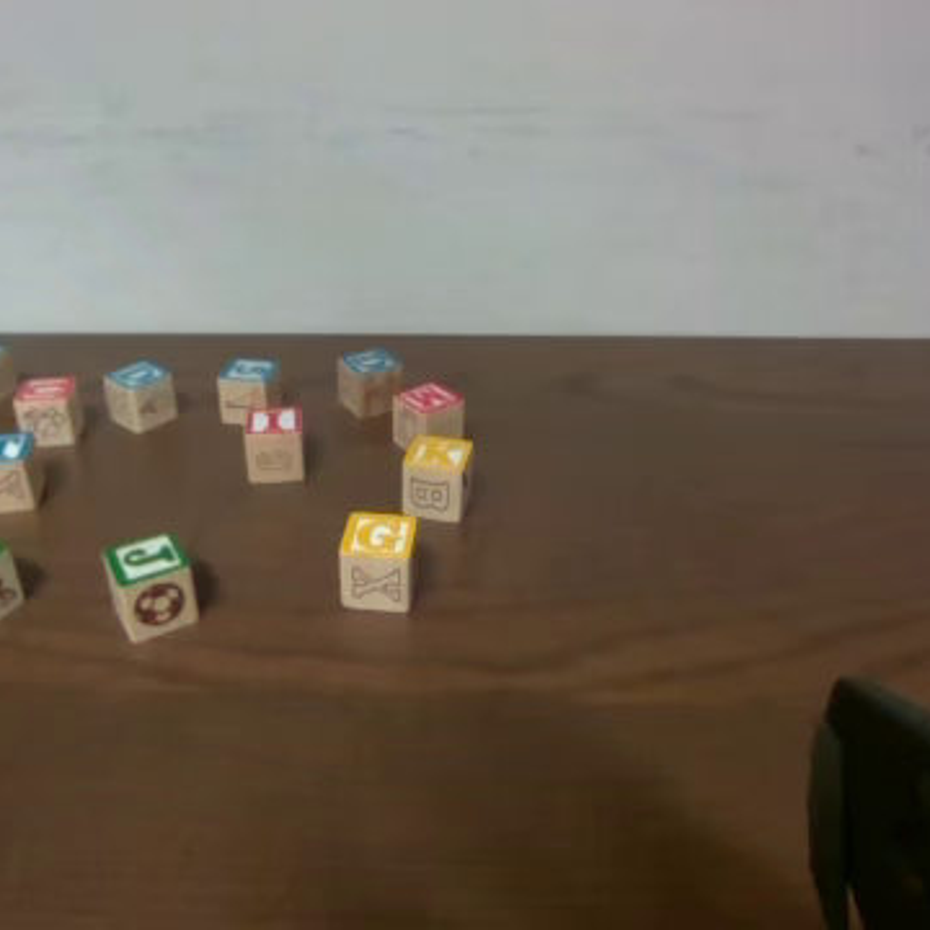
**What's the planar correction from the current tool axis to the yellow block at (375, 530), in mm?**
left: 2 / down: 104

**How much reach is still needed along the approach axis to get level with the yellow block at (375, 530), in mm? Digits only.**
241

